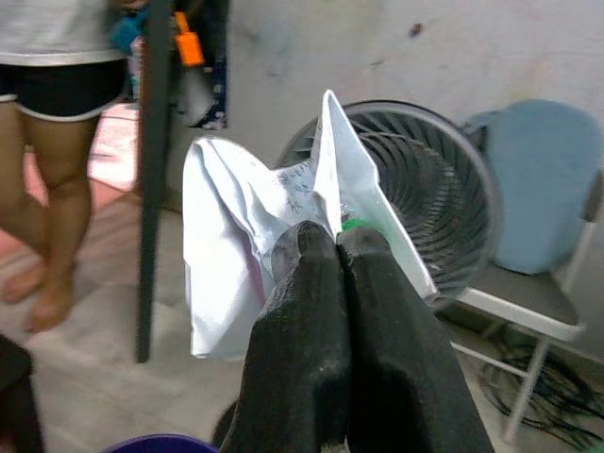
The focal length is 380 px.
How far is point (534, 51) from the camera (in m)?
0.984
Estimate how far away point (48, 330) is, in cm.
94.9
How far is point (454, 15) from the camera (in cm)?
100.4
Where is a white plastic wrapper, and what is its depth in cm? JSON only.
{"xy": [240, 203], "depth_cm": 12.1}
